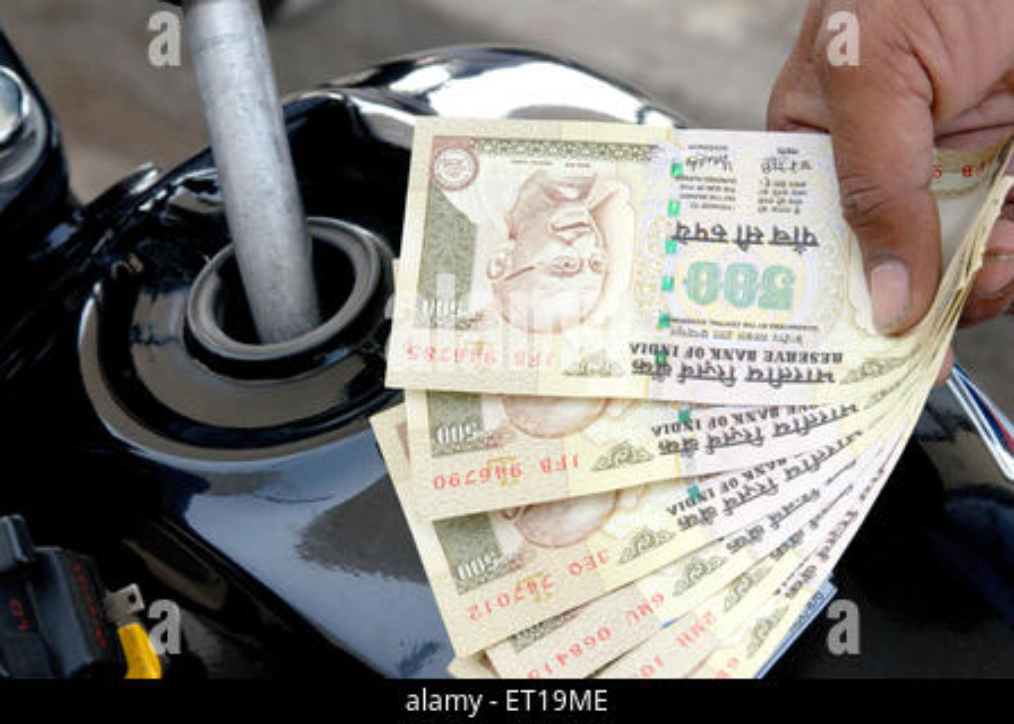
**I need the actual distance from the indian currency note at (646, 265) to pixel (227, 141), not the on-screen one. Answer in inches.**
4.6 inches

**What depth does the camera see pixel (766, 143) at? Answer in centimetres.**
46.1 centimetres

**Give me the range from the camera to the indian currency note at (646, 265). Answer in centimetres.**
45.2 centimetres

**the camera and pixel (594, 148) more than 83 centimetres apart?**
Nope

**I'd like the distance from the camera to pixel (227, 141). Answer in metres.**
0.431 metres

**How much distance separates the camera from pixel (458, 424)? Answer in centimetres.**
43.6 centimetres

